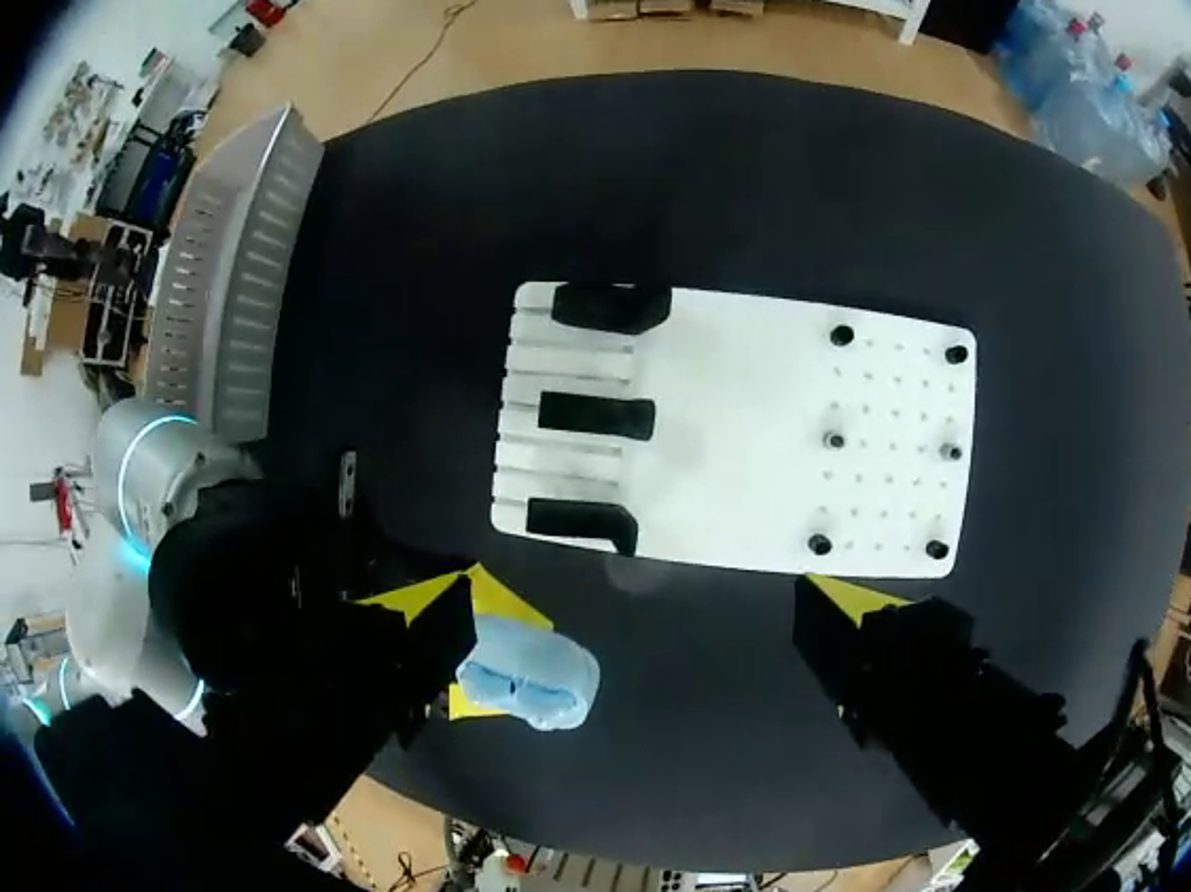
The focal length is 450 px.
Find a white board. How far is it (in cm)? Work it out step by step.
Location: (736, 479)
Opposite edges: (721, 564), (750, 297)
Size in pixels = sqrt((750 - 721)^2 + (564 - 297)^2) = 269 px
True size: about 15.5 cm
Depth = focal length * true size / size in pixels = 450 * 15.5 / 269 = 25.9 cm
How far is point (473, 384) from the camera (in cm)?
27.6
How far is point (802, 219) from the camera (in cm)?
24.8
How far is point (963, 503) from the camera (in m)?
0.23
